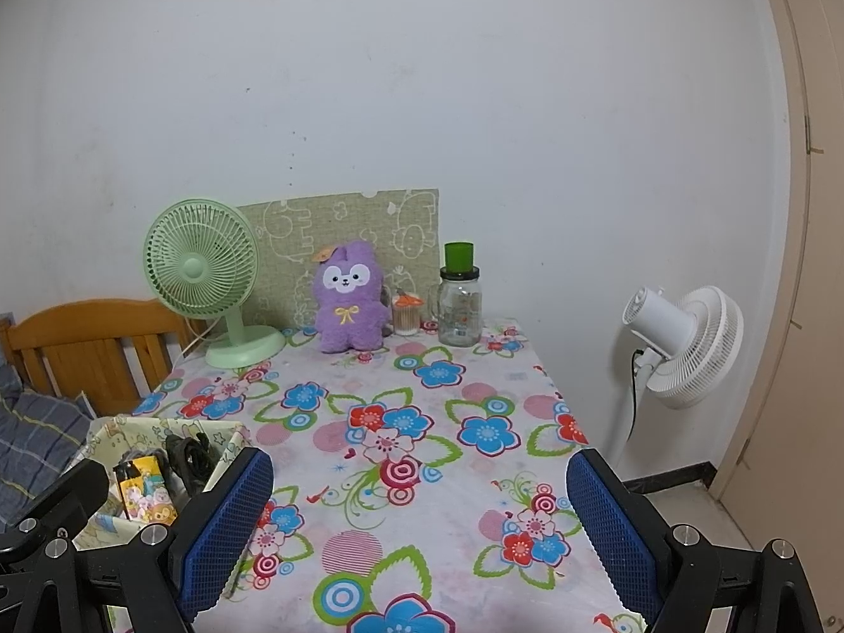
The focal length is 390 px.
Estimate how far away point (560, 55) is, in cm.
61.5
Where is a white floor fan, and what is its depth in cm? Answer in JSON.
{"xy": [694, 335], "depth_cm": 67.2}
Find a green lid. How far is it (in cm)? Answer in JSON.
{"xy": [458, 252], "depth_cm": 66.5}
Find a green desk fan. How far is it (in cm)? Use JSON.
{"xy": [201, 258], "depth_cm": 55.5}
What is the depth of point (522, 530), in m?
0.343
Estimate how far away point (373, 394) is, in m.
0.590
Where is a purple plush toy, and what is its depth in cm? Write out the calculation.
Position in the image: (352, 315)
Opposite edges: (315, 298), (380, 294)
Span in pixels = √((380 − 315)² + (298 − 294)²) = 65 px
Actual span ≈ 12.5 cm
Distance = focal length × actual span ÷ span in pixels = 390 × 12.5 ÷ 65 = 75.0 cm
